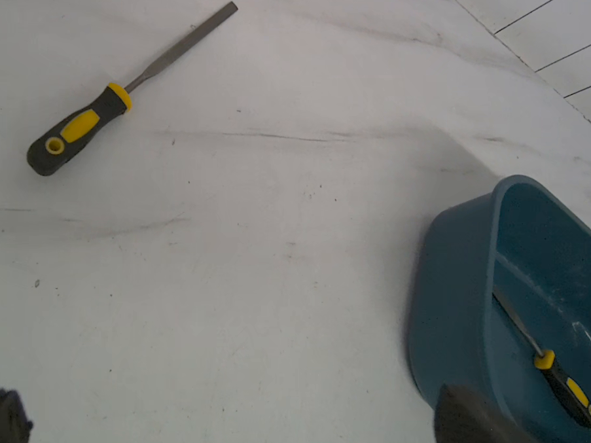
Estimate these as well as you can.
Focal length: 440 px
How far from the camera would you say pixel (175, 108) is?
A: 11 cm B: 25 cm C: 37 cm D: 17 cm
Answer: B
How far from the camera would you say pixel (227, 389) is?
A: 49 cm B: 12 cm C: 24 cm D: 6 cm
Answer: C
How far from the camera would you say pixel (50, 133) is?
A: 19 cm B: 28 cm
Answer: A
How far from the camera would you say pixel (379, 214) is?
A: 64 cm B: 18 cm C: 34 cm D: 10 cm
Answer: C
